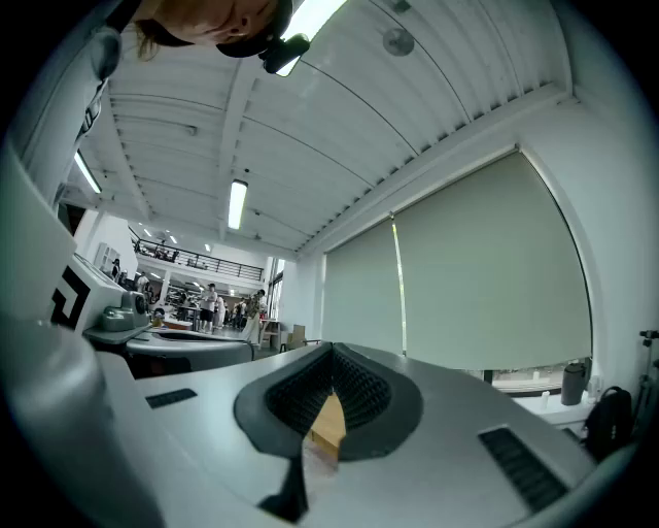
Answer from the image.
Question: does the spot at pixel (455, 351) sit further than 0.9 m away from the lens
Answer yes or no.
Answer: Yes.

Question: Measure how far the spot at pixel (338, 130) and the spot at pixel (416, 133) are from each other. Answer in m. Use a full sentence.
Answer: Measured in 3D, the distance from the spot at pixel (338, 130) to the spot at pixel (416, 133) is 0.96 m.

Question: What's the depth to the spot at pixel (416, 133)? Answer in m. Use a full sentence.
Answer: Looking through the camera, the spot at pixel (416, 133) is about 1.40 m away.

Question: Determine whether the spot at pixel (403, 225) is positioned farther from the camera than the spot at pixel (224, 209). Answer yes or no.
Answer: No.

